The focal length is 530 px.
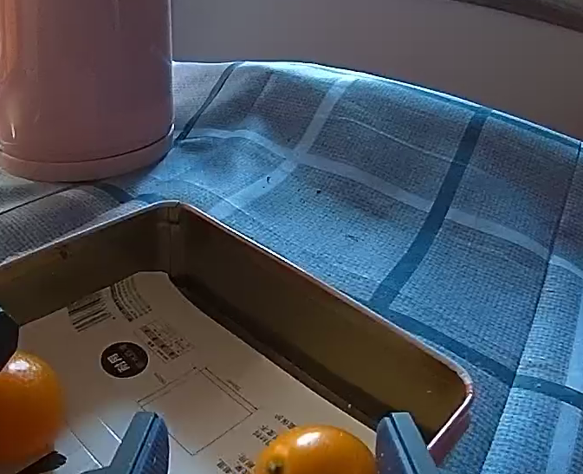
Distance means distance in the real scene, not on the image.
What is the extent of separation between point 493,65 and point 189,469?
5.496 ft

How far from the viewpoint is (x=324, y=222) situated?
0.32m

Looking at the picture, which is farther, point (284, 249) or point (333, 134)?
point (333, 134)

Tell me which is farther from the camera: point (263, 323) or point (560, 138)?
point (560, 138)

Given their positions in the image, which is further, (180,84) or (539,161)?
(180,84)

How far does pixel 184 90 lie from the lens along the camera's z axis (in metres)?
0.45

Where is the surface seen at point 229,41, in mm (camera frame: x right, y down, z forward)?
(-133, -434, 1115)

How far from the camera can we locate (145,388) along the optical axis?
0.19 metres

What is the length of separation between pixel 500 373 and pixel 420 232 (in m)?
0.11

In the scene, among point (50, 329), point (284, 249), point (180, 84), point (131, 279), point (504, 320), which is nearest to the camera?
point (50, 329)

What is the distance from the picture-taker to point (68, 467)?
0.15 meters

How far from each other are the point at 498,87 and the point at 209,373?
65.80 inches

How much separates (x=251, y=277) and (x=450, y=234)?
15.1 centimetres

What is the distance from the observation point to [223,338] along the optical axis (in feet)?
0.71

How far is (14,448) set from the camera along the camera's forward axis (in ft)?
0.46

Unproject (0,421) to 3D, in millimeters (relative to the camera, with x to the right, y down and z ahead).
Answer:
(-89, 55, 138)

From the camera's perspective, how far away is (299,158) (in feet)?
1.19

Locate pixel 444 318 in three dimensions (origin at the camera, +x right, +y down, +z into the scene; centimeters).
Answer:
(7.5, 3.9, 25.0)

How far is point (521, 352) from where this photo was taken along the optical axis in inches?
9.34

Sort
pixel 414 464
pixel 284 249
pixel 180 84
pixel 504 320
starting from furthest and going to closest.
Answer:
pixel 180 84 → pixel 284 249 → pixel 504 320 → pixel 414 464

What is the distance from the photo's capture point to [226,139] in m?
0.38

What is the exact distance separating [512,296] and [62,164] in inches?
11.33

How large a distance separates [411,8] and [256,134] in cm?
111.7
